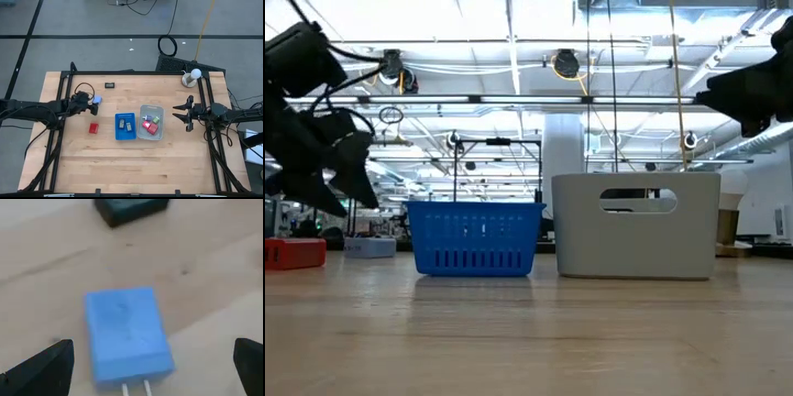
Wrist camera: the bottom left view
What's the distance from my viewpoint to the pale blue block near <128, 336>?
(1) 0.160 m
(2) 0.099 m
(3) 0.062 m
1
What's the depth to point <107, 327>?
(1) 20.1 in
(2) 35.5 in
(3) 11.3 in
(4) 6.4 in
4
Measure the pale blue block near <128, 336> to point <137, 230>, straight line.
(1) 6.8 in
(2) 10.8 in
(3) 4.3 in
3
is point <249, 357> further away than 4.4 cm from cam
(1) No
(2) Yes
2
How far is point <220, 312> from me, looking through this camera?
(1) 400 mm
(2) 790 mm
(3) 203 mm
3
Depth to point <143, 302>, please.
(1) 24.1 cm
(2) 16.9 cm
2
